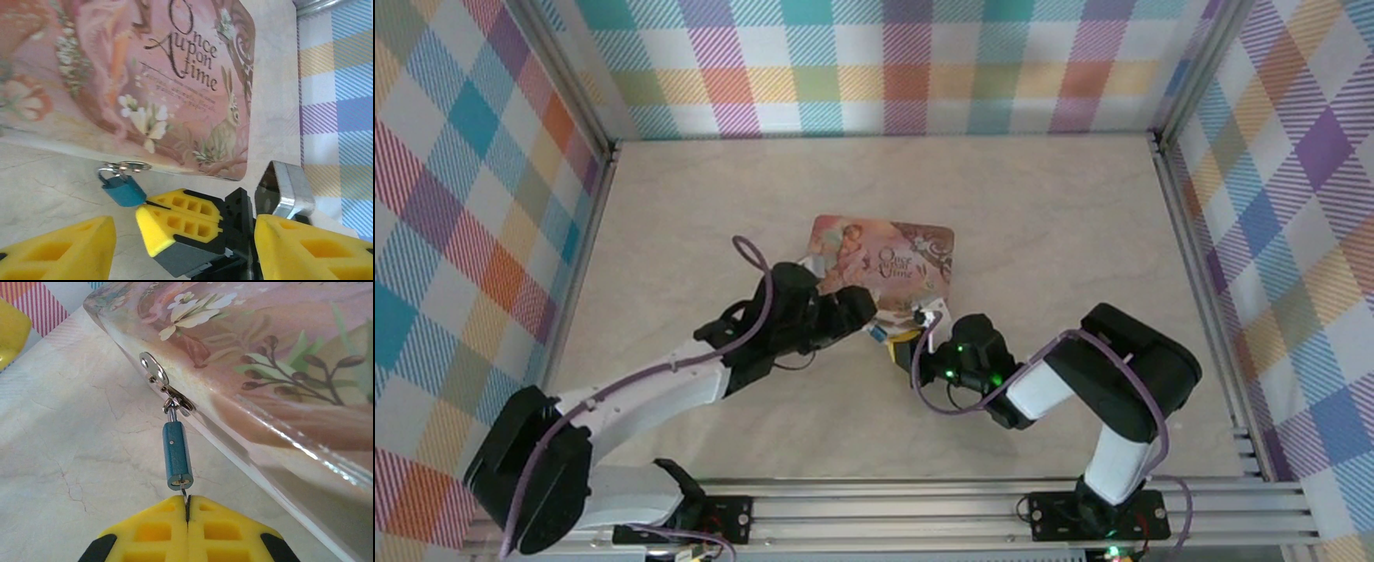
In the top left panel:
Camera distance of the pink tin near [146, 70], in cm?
Approximately 13.6 cm.
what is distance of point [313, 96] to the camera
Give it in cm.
Depth: 67.0 cm.
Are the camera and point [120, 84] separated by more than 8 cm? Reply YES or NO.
YES
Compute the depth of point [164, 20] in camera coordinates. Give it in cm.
Roughly 14.9 cm from the viewpoint.
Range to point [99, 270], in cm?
7.6 cm, roughly.
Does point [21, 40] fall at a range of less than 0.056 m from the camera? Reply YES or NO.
NO
